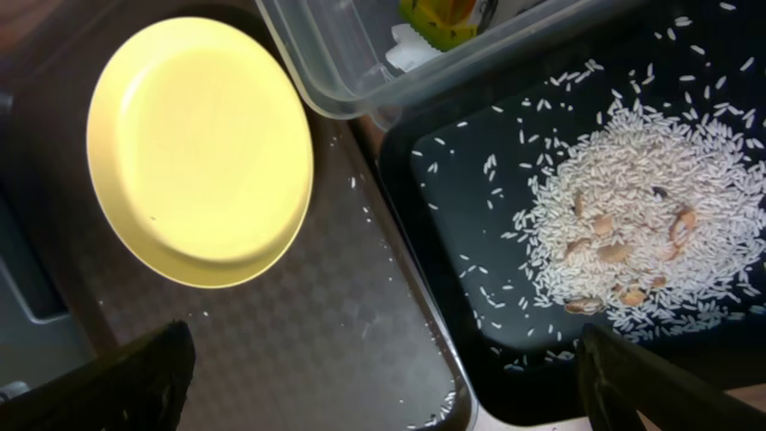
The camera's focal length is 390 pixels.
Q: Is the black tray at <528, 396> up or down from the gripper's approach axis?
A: Down.
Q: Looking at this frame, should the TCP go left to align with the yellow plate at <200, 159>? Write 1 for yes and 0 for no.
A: 1
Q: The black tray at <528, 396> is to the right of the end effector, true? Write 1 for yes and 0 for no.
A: 1
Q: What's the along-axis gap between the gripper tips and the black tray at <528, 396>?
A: 10.6 cm.
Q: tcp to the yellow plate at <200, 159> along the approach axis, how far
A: 20.5 cm.
